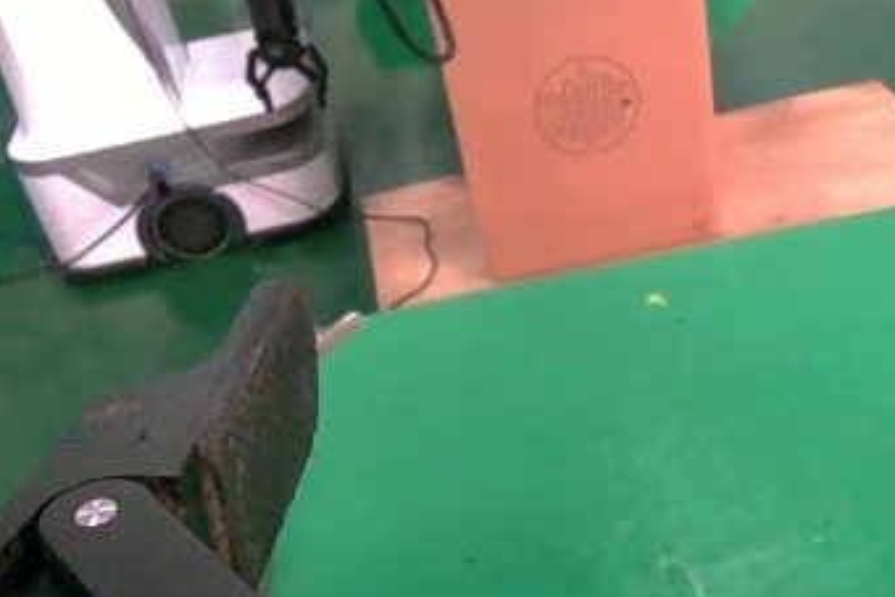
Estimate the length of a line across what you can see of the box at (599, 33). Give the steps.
Actual span ~ 34.2 cm
Endpoints: (448, 63), (706, 13)
Span in pixels = sqrt((706 - 448)**2 + (63 - 13)**2) = 263 px
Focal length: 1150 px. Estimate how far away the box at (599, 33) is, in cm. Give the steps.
Depth = focal length * actual span / span in pixels = 1150 * 34.2 / 263 = 149.5 cm
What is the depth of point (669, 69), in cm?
153.4
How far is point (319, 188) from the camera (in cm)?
203.6
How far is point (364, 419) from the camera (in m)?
0.74
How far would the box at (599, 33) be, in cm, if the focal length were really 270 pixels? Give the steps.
Depth = focal length * actual span / span in pixels = 270 * 34.2 / 263 = 35.1 cm
